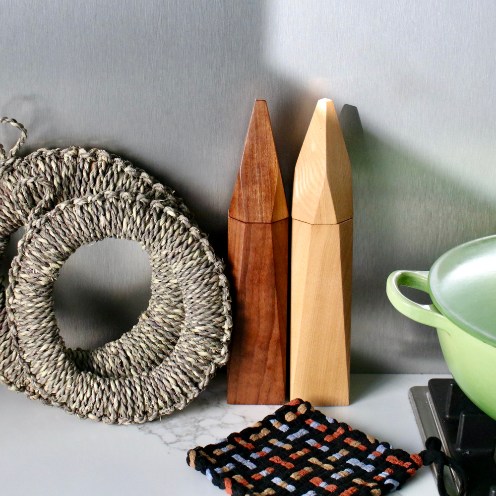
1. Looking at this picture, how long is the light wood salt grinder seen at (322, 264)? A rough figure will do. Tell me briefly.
That's around 27 cm.
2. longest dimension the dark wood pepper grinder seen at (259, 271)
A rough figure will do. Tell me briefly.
I'd say 27 cm.
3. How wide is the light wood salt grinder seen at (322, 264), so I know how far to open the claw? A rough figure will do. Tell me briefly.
I'd put it at 5 cm.
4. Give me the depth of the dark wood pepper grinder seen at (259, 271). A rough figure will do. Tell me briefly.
73 cm from the camera.
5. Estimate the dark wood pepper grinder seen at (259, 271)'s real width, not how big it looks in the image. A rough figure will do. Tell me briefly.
Around 5 cm across.
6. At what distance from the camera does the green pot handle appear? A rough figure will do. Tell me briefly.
That's 67 cm.
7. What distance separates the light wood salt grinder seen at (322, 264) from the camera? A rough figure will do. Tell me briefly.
Looks like 72 cm.
